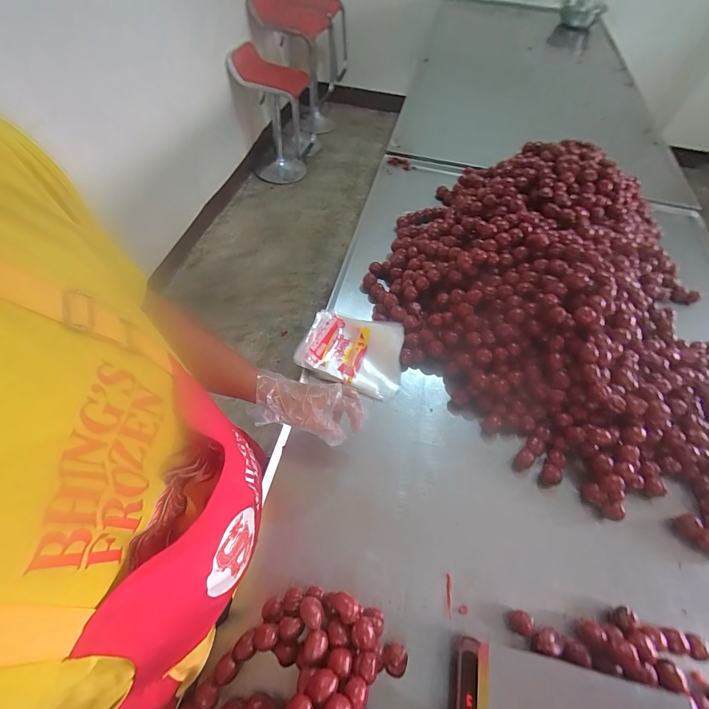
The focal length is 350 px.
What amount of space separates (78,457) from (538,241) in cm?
86.8

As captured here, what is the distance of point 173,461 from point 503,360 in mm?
630

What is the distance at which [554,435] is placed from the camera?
2.258 feet

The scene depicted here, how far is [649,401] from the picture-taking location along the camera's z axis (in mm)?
647

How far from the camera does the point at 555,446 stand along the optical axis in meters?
0.687

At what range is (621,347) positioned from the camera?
685 mm

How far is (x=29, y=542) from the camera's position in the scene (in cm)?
18.5

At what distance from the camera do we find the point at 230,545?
35.5 cm

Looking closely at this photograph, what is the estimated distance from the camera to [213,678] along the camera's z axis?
47.8 centimetres

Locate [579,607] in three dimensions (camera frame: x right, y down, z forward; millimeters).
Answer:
(362, 407, 557)

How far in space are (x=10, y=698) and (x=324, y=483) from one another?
1.641 ft

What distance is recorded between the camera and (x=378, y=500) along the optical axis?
63.8 cm

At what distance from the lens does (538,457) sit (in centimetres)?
68.0

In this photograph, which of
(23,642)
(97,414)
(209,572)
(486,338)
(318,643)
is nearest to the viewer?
(23,642)

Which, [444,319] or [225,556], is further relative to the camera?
[444,319]

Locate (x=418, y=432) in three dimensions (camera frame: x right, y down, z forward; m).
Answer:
(0.130, 0.158, 0.701)

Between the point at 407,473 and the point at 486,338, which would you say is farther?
the point at 486,338

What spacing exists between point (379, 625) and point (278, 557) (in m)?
0.196

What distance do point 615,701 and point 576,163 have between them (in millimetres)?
1047

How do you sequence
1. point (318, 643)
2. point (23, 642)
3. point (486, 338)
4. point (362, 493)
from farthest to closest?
1. point (486, 338)
2. point (362, 493)
3. point (318, 643)
4. point (23, 642)

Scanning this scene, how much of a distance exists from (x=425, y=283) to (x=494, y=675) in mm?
689

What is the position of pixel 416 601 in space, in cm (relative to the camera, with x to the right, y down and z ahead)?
(9.9, 39.3, 55.0)

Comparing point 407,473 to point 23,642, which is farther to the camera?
point 407,473
